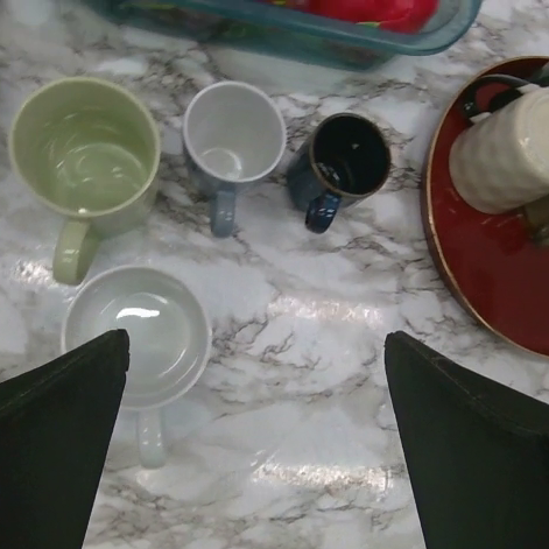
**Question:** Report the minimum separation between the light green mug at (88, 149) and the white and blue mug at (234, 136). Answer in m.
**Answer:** 0.014

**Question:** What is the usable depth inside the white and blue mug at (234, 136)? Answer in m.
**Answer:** 0.085

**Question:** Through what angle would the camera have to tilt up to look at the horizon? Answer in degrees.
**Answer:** 74

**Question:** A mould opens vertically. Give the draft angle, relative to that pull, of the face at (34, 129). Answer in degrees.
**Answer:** 24

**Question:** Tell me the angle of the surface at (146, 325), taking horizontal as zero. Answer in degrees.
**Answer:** 6

